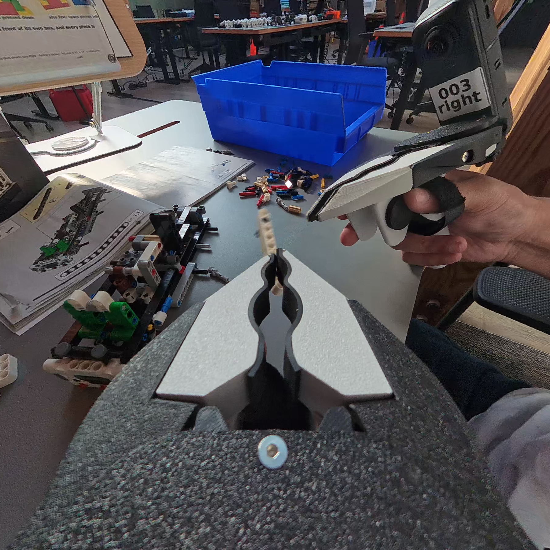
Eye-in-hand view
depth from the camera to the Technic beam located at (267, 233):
6.4 inches.
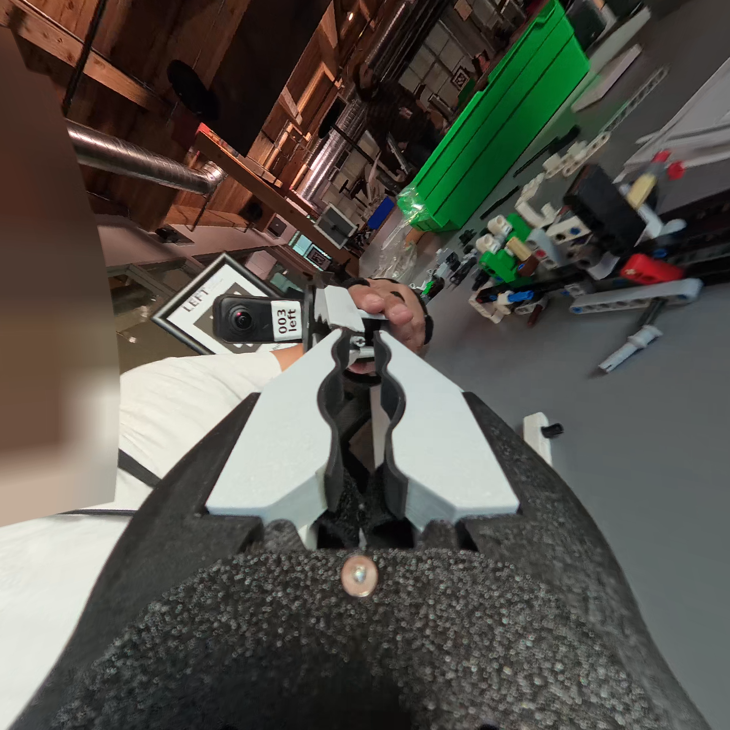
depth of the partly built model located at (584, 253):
5.7 inches.
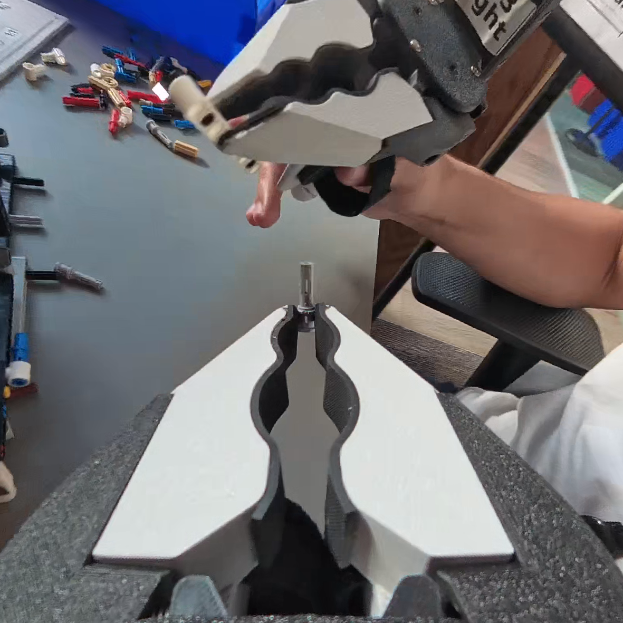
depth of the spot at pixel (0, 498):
6.3 inches.
